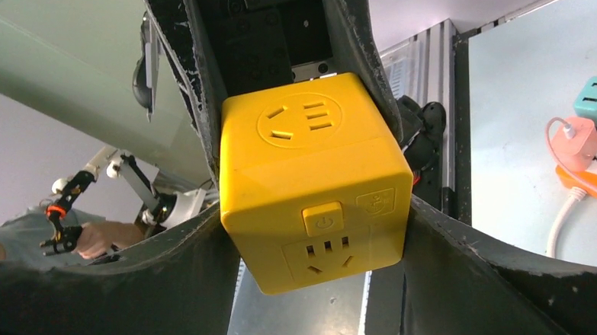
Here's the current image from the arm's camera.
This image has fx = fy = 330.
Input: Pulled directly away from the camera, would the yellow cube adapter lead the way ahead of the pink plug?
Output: no
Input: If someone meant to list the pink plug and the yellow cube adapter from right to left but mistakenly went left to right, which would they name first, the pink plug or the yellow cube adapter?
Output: the yellow cube adapter
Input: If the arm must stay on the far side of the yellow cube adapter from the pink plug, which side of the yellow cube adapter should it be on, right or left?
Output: left
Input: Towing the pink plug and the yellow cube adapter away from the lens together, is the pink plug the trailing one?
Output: no
